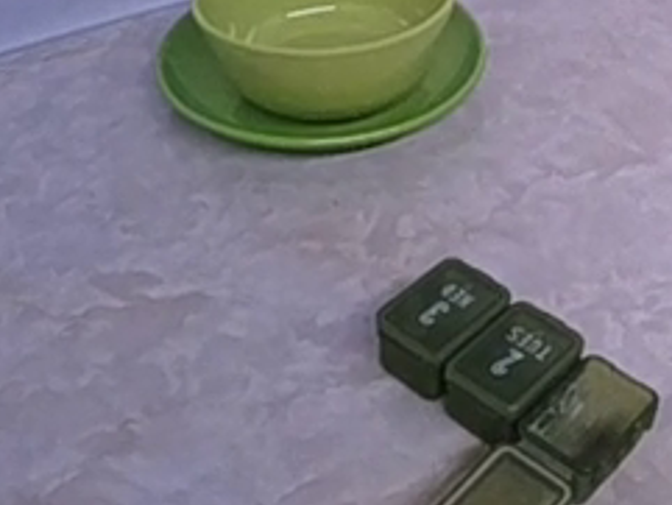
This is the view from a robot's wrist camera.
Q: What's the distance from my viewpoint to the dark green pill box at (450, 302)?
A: 307 millimetres.
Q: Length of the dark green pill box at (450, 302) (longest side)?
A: 43 millimetres.
